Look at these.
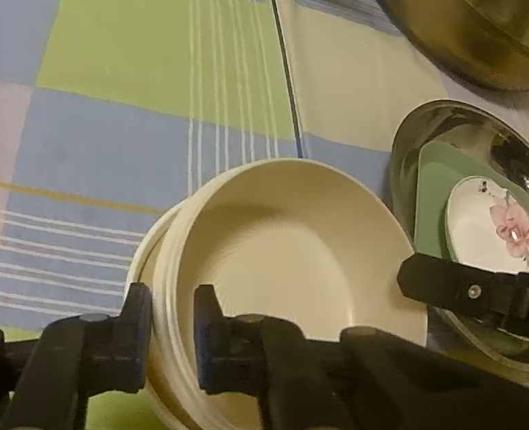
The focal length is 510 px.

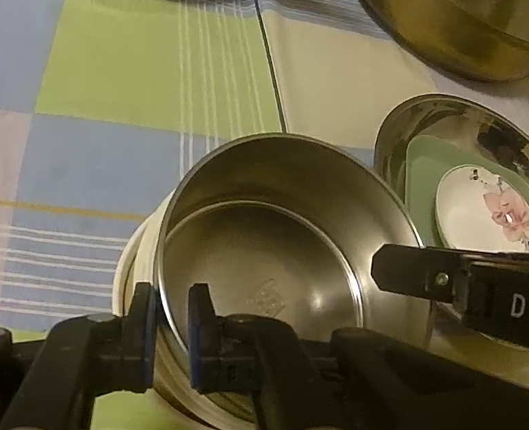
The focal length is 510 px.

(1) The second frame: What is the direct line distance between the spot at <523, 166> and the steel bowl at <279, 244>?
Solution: Approximately 28.9 centimetres.
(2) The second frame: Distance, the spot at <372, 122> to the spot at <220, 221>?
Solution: Around 23.6 centimetres, point to point.
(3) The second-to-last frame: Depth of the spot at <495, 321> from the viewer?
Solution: Looks like 15.4 centimetres.
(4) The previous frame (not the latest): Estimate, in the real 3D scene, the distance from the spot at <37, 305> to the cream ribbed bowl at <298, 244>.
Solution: Approximately 12.7 centimetres.
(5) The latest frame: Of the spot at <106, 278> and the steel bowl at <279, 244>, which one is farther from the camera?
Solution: The spot at <106, 278> is the more distant one.
